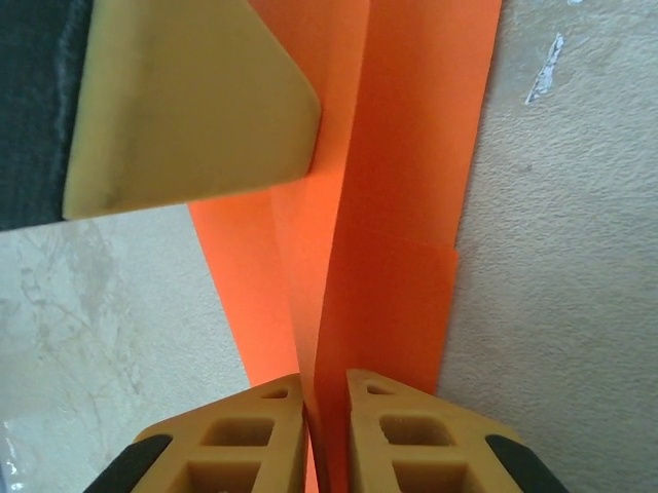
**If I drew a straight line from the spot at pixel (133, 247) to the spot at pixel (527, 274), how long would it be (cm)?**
Around 15.3 centimeters.

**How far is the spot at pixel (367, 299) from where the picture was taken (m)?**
Estimated at 0.086 meters.

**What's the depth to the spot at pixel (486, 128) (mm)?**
The depth is 79 millimeters.

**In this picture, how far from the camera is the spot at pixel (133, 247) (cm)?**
Close to 17.0 centimeters.

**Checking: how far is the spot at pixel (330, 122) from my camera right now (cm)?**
Estimated at 8.0 centimeters.

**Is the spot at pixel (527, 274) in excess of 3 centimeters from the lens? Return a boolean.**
True

